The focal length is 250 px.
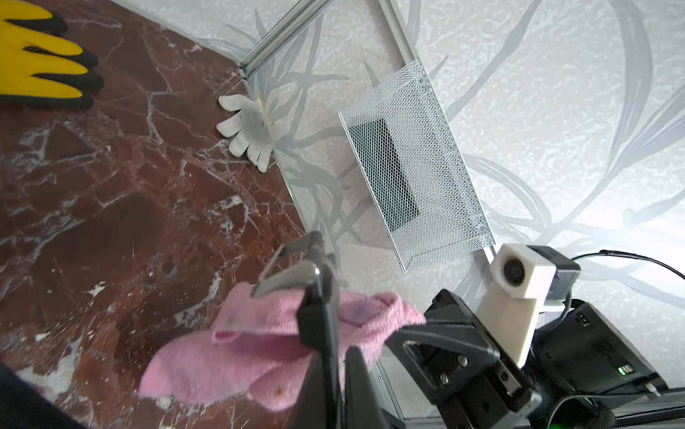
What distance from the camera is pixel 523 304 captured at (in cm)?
19.5

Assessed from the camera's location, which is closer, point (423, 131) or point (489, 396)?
point (489, 396)

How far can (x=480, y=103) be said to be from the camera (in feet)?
1.739

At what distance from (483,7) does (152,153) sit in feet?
2.105

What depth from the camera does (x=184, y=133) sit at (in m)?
0.421

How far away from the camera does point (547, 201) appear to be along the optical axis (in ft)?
1.677

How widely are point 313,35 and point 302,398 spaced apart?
738mm

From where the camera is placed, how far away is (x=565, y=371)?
229 mm

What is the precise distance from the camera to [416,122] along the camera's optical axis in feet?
1.803

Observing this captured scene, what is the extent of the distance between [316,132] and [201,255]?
42.5 cm

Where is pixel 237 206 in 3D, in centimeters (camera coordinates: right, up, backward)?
(-19.4, 1.3, -46.3)

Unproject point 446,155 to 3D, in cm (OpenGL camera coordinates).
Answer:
(21.7, 11.5, -53.6)

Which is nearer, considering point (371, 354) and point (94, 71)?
point (371, 354)

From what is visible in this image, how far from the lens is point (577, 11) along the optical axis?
45.5cm

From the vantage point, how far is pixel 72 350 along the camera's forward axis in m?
0.227

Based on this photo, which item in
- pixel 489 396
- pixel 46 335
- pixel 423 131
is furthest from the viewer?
pixel 423 131

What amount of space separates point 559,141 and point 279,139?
0.640m

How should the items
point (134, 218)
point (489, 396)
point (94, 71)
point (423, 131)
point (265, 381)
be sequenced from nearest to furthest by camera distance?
point (265, 381), point (489, 396), point (134, 218), point (94, 71), point (423, 131)

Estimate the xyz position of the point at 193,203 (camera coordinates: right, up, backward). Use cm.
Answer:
(-23.1, 1.5, -38.7)

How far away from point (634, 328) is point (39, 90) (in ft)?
3.170

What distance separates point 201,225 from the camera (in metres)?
0.387

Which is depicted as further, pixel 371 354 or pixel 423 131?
pixel 423 131

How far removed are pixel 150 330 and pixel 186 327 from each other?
0.040m
